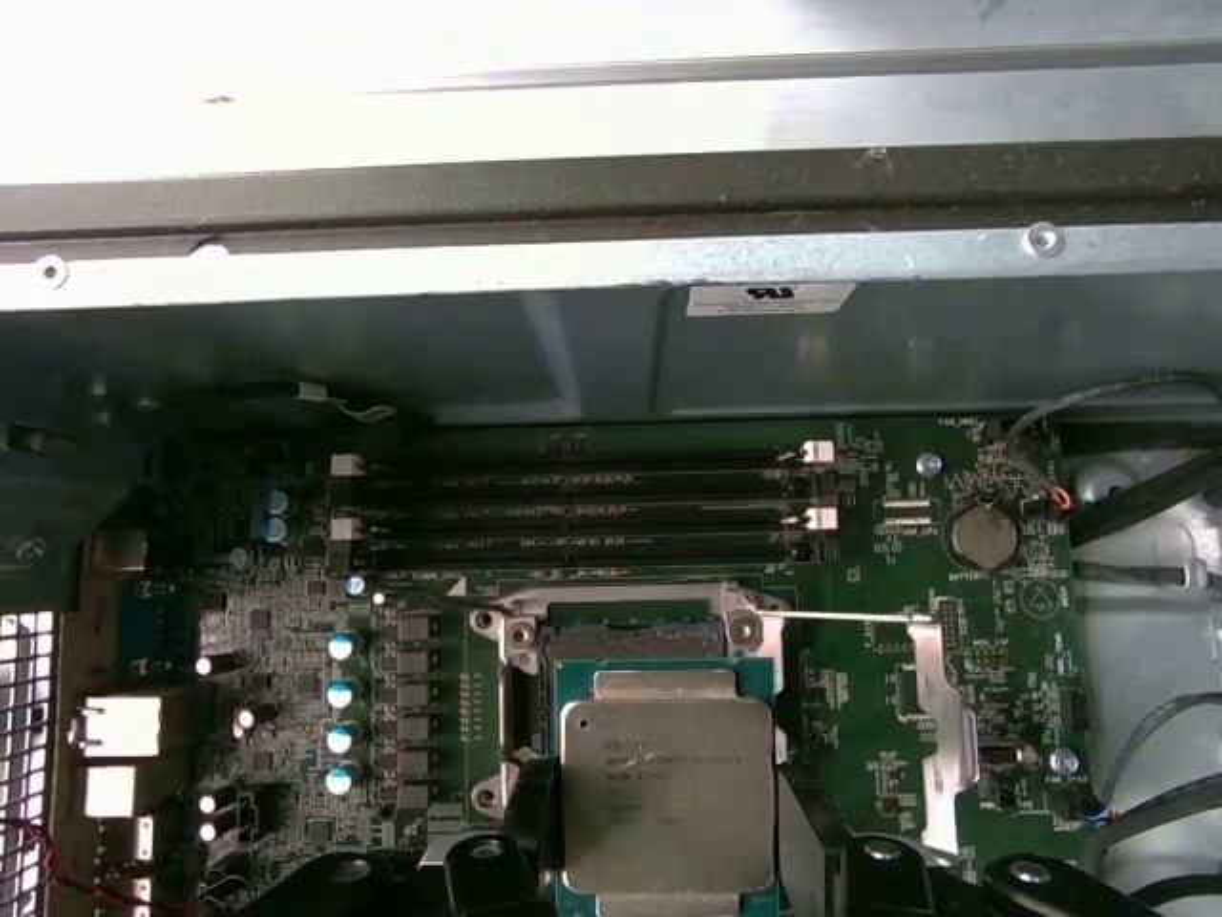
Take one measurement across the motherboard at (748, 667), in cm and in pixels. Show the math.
True span ≈ 28.2 cm
Edges: (209, 685), (1081, 656)
Span in the image = sqrt((1081 - 209)^2 + (685 - 656)^2) = 872 px
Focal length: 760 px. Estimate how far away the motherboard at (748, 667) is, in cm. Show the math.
Distance = focal length * true span / span in the image = 760 * 28.2 / 872 = 24.6 cm
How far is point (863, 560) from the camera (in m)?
0.244
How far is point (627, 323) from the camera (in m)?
0.153
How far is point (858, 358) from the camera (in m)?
0.183
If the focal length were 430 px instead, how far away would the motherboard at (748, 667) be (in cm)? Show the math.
Distance = focal length * true span / span in the image = 430 * 28.2 / 872 = 13.9 cm
